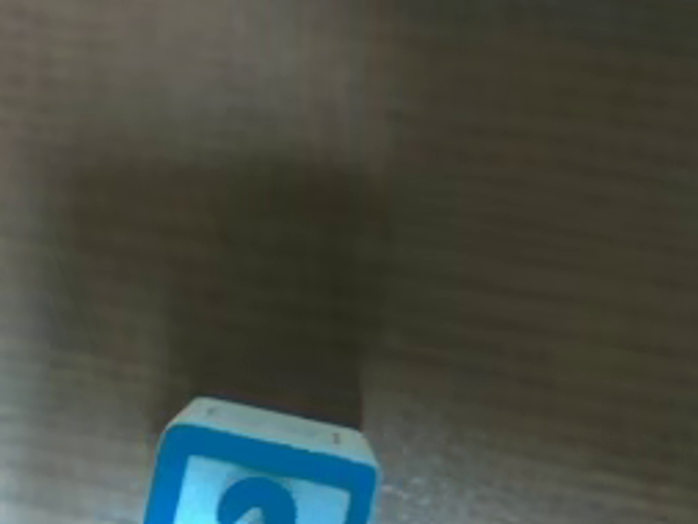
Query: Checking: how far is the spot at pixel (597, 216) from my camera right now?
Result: 15.6cm
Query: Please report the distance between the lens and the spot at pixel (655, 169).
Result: 15.7cm
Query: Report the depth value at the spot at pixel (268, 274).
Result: 15.2cm
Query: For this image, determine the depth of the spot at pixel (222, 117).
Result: 15.3cm
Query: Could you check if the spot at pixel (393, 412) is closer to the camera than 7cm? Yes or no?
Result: No
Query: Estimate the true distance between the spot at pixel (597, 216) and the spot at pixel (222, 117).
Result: 6.5cm
